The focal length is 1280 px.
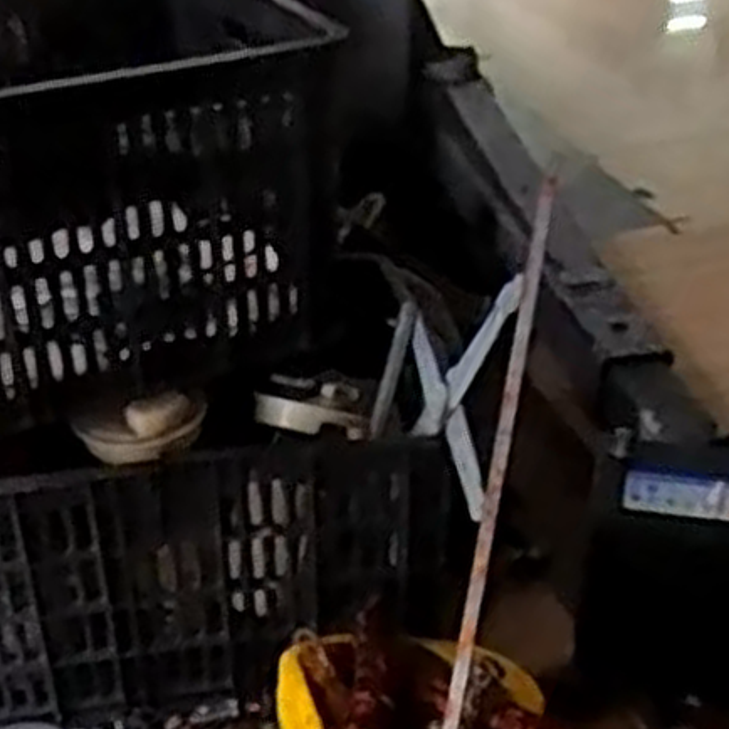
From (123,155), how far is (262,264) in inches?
6.42

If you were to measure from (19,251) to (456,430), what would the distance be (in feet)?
1.220

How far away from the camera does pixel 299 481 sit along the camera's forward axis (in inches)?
42.50

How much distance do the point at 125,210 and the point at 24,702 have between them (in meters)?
0.452

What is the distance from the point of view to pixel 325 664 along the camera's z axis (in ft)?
3.482

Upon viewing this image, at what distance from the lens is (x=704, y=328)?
1.828 metres

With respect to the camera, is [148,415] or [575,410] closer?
[148,415]

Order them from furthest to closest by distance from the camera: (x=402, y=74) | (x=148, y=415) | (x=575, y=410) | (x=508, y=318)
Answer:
(x=402, y=74) → (x=575, y=410) → (x=148, y=415) → (x=508, y=318)

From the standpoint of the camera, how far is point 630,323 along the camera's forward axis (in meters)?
1.571

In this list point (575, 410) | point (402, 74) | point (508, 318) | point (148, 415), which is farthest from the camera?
point (402, 74)

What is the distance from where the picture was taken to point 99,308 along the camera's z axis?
106.5cm

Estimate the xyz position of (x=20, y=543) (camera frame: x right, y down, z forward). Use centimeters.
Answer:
(-28.1, 14.6, 103.4)

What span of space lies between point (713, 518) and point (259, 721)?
441 mm

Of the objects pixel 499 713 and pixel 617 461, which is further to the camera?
pixel 617 461

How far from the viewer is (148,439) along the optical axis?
1.124 metres

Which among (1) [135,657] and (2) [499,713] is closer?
(2) [499,713]

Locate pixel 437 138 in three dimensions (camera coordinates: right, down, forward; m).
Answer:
(0.111, -0.342, 1.975)

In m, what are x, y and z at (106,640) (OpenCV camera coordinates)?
(-0.228, 0.245, 1.116)

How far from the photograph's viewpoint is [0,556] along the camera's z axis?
1.042 metres

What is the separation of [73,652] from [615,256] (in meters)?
1.104

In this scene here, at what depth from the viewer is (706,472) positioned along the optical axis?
1.143 m

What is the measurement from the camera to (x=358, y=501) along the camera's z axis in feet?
3.575

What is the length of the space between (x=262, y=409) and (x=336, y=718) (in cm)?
30.9
